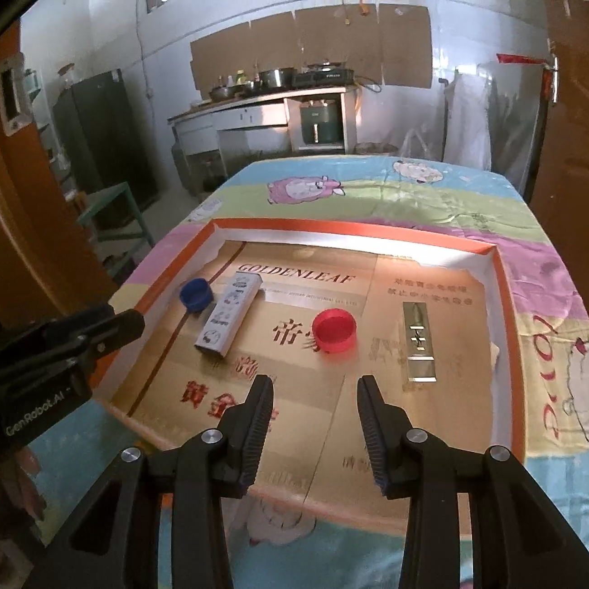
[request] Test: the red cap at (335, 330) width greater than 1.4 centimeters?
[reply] Yes
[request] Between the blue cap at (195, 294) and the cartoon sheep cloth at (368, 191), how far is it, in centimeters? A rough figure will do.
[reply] 27 centimeters
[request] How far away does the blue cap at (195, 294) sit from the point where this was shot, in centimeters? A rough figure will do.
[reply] 23 centimeters
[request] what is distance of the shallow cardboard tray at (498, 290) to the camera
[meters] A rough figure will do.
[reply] 0.19 meters
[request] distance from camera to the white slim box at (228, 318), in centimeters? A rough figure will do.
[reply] 21 centimeters
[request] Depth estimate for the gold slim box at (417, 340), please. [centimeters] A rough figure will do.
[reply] 17 centimeters
